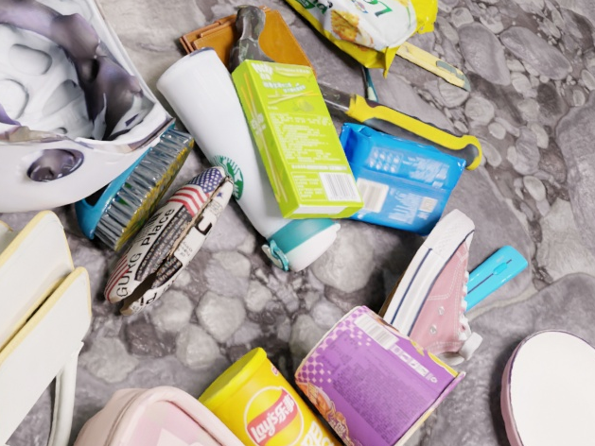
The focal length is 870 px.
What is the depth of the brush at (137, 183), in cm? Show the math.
Opposite edges: (83, 232), (194, 142)
Real size across the view ≈ 12.5 cm
Apparent size = √((194 − 83)² + (232 − 142)²) = 143 px
Depth = focal length × real size ÷ apparent size = 870 × 12.5 ÷ 143 = 76.0 cm
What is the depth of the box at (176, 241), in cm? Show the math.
Opposite edges: (223, 169), (115, 303)
Real size across the view ≈ 14.8 cm
Apparent size = √((223 − 115)² + (303 − 169)²) = 172 px
Depth = focal length × real size ÷ apparent size = 870 × 14.8 ÷ 172 = 74.9 cm
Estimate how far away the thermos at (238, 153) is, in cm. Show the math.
Opposite edges: (175, 61), (317, 259)
Real size across the view ≈ 23.1 cm
Apparent size = √((317 − 175)² + (259 − 61)²) = 244 px
Depth = focal length × real size ÷ apparent size = 870 × 23.1 ÷ 244 = 82.4 cm
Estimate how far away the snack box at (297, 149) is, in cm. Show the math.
Opposite edges: (265, 61), (325, 218)
Real size across the view ≈ 15.6 cm
Apparent size = √((325 − 265)² + (218 − 61)²) = 168 px
Depth = focal length × real size ÷ apparent size = 870 × 15.6 ÷ 168 = 80.8 cm
